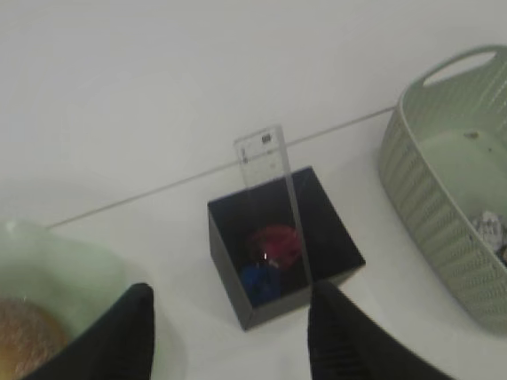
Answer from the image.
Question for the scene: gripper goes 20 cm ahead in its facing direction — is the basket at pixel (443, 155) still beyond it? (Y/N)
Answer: Y
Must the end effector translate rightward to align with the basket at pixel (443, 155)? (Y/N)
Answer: Y
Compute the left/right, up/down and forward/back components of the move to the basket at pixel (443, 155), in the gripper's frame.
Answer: 19.6 cm to the right, 3.5 cm down, 28.9 cm forward
